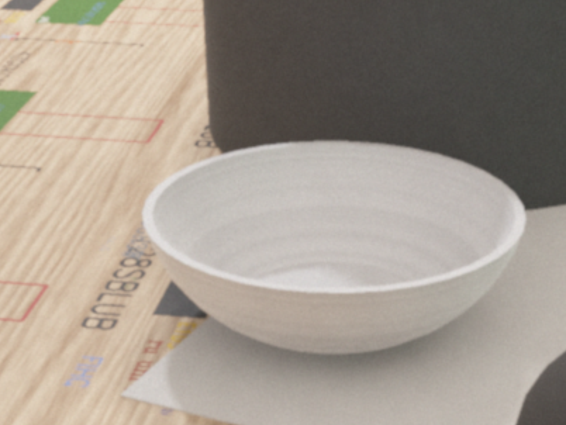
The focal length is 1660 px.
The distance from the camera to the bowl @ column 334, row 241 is 22.1 in.
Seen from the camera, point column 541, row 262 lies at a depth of 22.3 in.
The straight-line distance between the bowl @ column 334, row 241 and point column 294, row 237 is 0.5 in.
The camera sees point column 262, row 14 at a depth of 23.9 in.
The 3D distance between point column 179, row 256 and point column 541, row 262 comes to 5.7 in.
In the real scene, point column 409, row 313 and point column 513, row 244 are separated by 1.7 in, point to point.
